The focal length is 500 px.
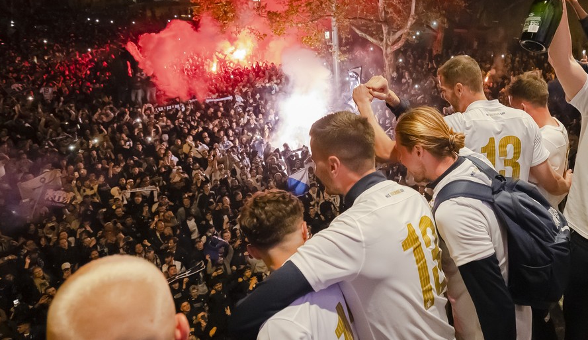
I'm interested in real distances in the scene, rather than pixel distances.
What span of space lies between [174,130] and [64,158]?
104 inches

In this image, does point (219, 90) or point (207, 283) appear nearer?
point (207, 283)

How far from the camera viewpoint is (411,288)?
7.31 ft

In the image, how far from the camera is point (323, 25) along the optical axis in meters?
18.5

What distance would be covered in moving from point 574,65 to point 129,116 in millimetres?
13812

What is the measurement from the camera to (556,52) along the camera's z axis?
3010 mm

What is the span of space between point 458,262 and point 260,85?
1804cm

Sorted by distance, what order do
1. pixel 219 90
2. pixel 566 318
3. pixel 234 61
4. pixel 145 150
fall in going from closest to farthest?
pixel 566 318 → pixel 145 150 → pixel 219 90 → pixel 234 61

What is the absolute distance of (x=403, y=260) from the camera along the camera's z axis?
86.8 inches

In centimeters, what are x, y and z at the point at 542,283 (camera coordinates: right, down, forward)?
(133, 61, 252)

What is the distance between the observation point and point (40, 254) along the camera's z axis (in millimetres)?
8261

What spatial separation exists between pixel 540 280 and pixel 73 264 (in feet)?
23.7

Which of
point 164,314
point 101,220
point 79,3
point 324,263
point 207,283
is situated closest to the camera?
point 164,314

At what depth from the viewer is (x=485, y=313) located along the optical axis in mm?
2368

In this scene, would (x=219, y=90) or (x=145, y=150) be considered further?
(x=219, y=90)

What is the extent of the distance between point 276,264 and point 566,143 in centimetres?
323

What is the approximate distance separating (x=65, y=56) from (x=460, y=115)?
2790 cm

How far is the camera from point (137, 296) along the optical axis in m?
1.38

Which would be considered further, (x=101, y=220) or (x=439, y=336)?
(x=101, y=220)

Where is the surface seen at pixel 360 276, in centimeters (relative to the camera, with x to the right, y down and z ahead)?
(30, 47, 219)

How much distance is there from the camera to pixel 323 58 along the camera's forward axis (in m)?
24.6

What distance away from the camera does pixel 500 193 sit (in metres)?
2.53

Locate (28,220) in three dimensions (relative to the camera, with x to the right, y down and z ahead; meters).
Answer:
(-4.83, 0.95, 10.06)
